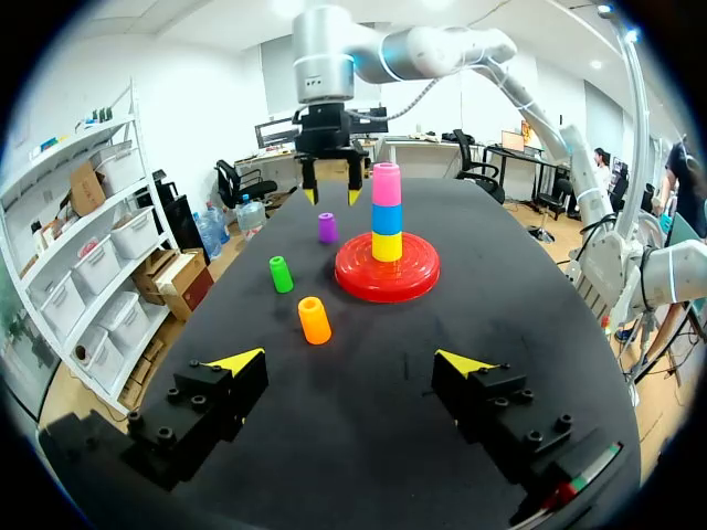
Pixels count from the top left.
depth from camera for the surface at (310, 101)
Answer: Close to 29.3 cm.
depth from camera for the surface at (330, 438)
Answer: Close to 17.5 cm.
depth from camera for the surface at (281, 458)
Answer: Close to 15.5 cm.
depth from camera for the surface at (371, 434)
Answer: Close to 17.7 cm.
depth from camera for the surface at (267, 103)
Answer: Close to 264.2 cm.
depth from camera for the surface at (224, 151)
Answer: Close to 221.5 cm.
